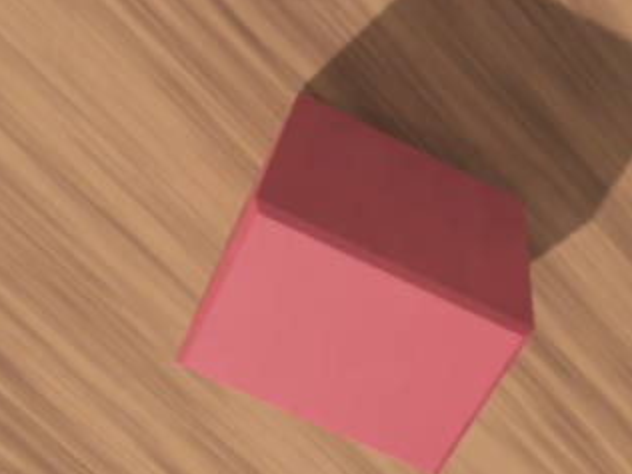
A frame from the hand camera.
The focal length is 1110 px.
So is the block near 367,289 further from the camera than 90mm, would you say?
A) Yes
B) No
A) Yes
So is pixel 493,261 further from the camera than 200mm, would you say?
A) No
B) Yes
A) No
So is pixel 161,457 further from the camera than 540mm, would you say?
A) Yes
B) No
B) No
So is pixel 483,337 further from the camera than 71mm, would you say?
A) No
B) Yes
B) Yes
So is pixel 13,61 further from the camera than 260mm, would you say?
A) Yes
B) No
B) No
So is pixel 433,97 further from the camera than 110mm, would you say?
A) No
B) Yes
B) Yes
